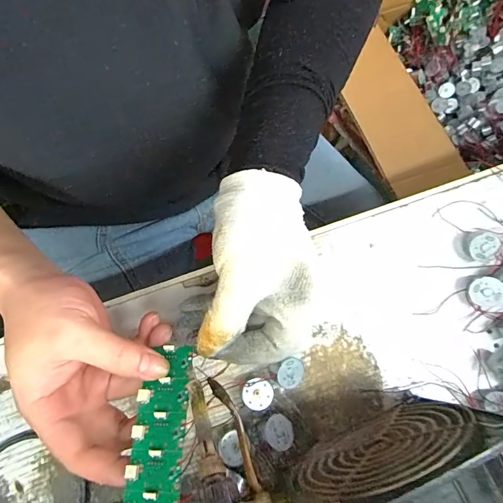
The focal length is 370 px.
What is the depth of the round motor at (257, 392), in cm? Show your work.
Opposite edges: (257, 377), (257, 411)
Actual size ≈ 2.6 cm
Apparent size = 411 - 377 = 34 px
Depth = focal length · actual size / apparent size = 370 · 2.6 / 34 = 28.3 cm
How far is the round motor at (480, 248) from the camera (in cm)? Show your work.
Opposite edges: (453, 242), (501, 242)
Actual size ≈ 4.0 cm
Apparent size = 501 - 453 = 48 px
Depth = focal length · actual size / apparent size = 370 · 4.0 / 48 = 30.8 cm
